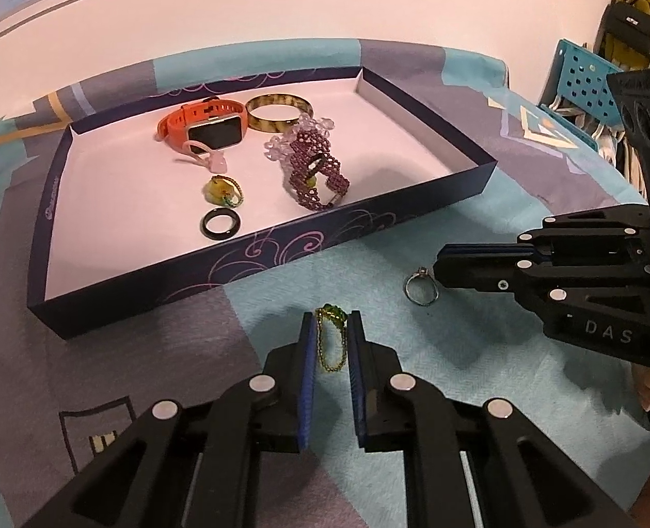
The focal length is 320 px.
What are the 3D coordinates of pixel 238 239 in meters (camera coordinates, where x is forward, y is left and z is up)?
(0.132, 0.037, 0.010)

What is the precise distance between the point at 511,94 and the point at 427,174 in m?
0.388

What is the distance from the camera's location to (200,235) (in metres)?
0.168

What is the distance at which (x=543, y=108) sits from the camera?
66.5cm

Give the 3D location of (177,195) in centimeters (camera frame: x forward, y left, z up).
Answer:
(18.4, 9.5, 4.3)

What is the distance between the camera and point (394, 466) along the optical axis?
0.357ft

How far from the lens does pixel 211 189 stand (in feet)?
0.588

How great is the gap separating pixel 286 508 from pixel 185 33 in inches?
15.32

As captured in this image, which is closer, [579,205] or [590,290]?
[590,290]

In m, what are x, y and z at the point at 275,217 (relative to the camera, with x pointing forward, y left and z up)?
(0.182, 0.029, 0.027)

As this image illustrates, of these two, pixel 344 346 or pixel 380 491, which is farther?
pixel 344 346

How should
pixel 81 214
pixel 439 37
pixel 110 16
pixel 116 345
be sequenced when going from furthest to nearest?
pixel 439 37
pixel 110 16
pixel 81 214
pixel 116 345

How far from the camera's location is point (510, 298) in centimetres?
16.6

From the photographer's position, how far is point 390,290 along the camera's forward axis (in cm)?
16.2

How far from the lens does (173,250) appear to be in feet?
0.522

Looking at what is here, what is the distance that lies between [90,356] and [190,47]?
31.2 cm

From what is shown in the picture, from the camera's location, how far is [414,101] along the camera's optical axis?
252 millimetres

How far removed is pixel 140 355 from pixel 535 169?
0.359 meters

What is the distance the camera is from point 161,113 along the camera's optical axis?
225 mm

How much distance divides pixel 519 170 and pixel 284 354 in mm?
283

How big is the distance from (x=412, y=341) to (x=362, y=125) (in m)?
0.200

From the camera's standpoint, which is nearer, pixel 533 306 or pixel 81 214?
pixel 533 306

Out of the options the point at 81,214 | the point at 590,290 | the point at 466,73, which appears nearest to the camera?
the point at 590,290
